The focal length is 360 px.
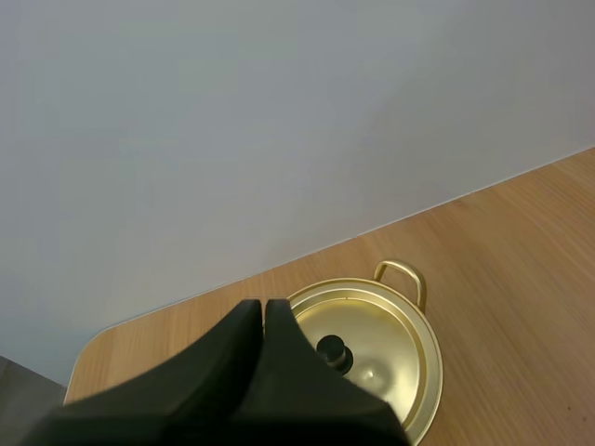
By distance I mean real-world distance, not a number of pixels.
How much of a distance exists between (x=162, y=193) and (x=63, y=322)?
259 mm

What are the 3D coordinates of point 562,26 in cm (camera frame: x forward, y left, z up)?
(34.3, -24.7, 18.7)

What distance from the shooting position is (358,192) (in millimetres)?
430

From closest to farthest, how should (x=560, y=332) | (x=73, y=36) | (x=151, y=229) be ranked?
(x=73, y=36) < (x=560, y=332) < (x=151, y=229)

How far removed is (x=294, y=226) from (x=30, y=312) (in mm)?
349

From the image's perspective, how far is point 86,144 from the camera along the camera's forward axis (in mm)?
321

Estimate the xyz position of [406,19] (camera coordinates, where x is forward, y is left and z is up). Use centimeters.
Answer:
(30.8, -8.8, 17.4)

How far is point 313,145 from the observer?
37.3 cm

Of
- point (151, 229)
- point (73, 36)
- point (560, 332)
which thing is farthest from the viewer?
point (151, 229)

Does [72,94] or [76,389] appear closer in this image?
[72,94]

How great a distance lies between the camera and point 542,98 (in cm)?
39.3

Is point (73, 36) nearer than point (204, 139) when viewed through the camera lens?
Yes

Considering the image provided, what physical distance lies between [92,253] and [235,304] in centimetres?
17.7

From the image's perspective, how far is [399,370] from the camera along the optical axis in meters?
0.281

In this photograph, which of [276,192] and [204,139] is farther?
[276,192]

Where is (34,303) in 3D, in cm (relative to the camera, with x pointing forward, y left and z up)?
(43.9, 33.1, -10.0)

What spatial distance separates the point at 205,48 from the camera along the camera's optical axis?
0.290m

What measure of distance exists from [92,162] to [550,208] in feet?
1.619

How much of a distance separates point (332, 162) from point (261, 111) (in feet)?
0.319

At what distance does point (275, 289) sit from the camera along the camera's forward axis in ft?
1.503

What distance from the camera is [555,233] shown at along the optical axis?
0.395 metres

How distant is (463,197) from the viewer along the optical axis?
18.47 inches

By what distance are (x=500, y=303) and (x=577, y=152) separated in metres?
0.251
